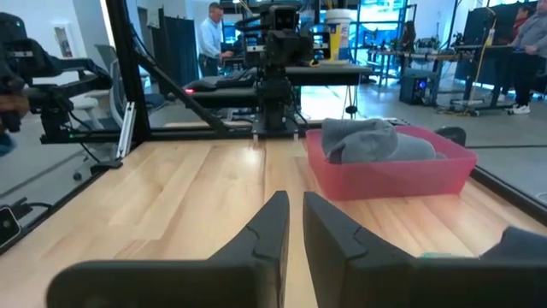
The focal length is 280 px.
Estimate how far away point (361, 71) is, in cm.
101.2
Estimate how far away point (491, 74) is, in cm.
361.5
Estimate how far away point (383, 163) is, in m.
0.419
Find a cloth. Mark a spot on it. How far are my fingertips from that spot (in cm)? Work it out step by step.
Where the fingertips would meet: at (299, 202), depth ≈ 10.9 cm
Cloth: at (360, 141), depth ≈ 42.3 cm
Ahead = object depth - fingertip depth = 42.3 - 10.9 = 31.4 cm
Right of the fingertips ≈ 12.4 cm
Down from the fingertips ≈ -4.0 cm
Straight-line distance = sqrt(ahead^2 + right^2 + down^2) = sqrt(31.4^2 + 12.4^2 + (-4.0)^2) = 34.0 cm
